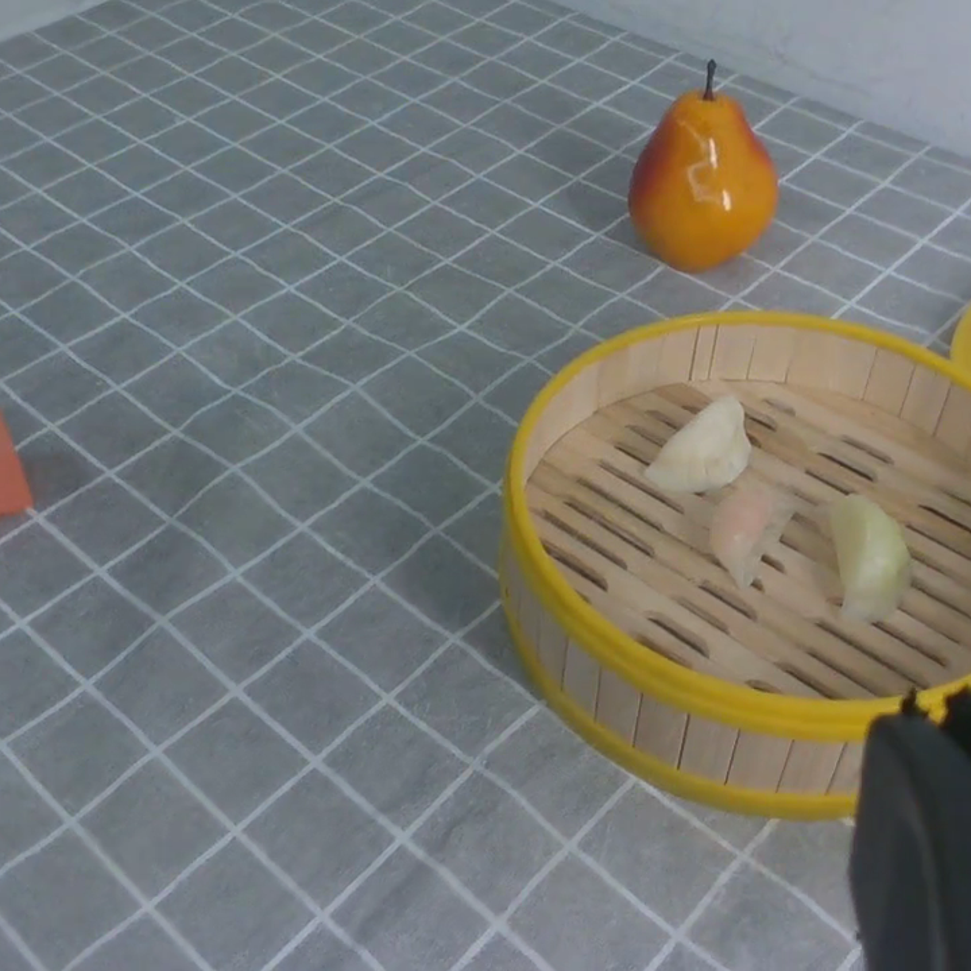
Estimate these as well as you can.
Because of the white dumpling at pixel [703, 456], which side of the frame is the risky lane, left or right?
right

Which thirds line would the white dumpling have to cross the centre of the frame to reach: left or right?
left

